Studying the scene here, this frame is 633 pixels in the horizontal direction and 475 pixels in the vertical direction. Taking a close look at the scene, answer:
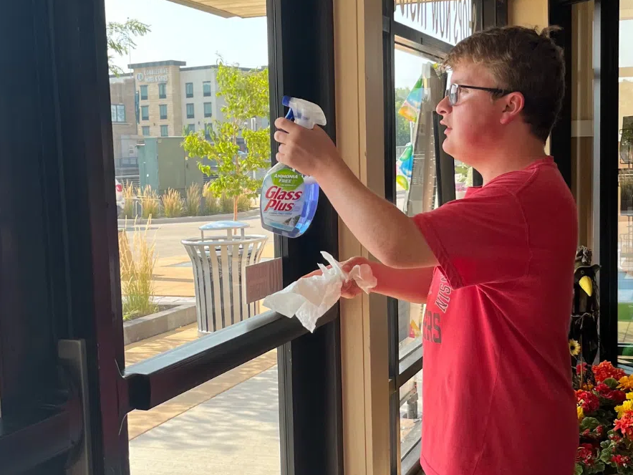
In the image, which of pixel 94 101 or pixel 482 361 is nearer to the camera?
pixel 94 101

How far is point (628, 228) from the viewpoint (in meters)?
4.19

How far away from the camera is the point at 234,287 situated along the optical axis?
1.87 m

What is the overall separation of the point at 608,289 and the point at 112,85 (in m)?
3.55

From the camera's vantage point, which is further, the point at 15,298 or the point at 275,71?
the point at 275,71

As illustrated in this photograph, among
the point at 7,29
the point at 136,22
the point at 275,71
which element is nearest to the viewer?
the point at 7,29

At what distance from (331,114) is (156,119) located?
73 cm

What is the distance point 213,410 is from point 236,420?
4.7 inches

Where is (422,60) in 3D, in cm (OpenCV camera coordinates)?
(45, -75, 325)

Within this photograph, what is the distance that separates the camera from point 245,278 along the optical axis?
1.90 metres

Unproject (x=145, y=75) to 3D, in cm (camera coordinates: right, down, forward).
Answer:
(-33, -31, 147)

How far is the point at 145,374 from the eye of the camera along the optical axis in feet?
4.53

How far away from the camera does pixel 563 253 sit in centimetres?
146

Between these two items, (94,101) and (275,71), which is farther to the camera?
(275,71)

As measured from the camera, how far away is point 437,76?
326cm

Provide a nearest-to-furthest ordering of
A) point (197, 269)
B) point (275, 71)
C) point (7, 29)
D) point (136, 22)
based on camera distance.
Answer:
point (7, 29) < point (136, 22) < point (197, 269) < point (275, 71)

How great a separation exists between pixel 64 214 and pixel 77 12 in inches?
12.4

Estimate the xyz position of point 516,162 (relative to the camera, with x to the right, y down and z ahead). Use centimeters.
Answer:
(39, -15, 150)

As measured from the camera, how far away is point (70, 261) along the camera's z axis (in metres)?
1.22

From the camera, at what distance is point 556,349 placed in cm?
152

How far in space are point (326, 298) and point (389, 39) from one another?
5.06 feet

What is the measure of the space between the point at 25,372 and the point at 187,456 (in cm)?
57

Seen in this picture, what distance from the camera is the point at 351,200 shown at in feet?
4.30
